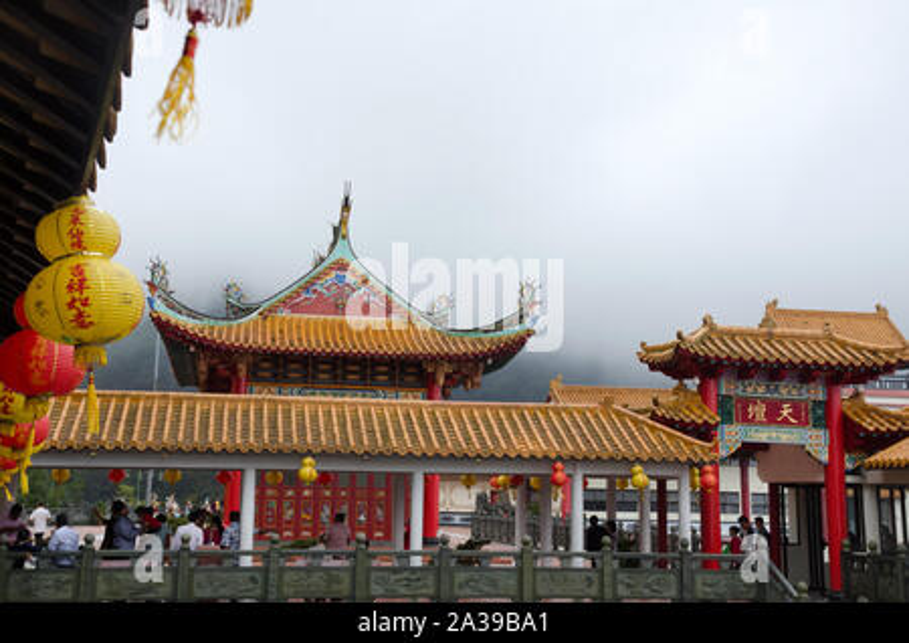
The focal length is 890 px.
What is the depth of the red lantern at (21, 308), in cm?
653.5
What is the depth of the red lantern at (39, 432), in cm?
850.4
